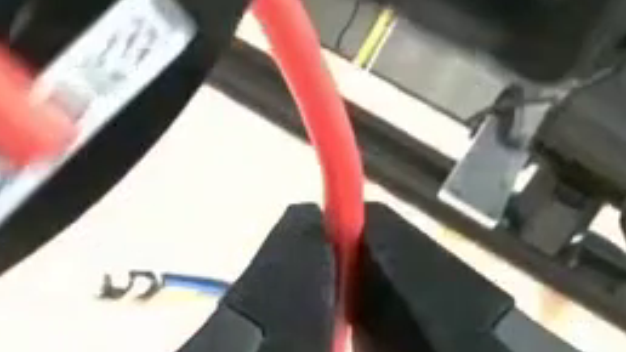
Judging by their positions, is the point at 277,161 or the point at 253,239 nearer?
the point at 253,239

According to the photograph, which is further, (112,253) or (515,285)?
(515,285)

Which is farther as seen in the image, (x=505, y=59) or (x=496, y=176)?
(x=496, y=176)

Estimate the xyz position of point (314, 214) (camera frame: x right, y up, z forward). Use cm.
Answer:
(0.0, -0.5, 10.1)

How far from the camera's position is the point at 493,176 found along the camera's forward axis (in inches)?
25.10

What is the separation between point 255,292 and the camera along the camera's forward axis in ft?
0.252

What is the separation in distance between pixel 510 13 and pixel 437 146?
2.051ft

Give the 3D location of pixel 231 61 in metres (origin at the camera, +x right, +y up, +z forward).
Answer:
(-0.076, 0.105, 0.709)

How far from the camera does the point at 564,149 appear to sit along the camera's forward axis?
1.894ft

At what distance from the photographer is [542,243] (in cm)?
63.6

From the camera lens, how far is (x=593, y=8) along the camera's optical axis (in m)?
0.104

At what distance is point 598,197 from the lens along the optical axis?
0.606m

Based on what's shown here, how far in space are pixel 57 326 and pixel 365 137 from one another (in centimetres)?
34.0

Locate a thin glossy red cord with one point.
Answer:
(333,156)

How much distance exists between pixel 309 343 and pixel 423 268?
21mm

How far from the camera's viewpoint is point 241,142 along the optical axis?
0.638 m

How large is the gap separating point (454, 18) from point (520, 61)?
0.011m

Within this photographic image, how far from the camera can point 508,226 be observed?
637mm
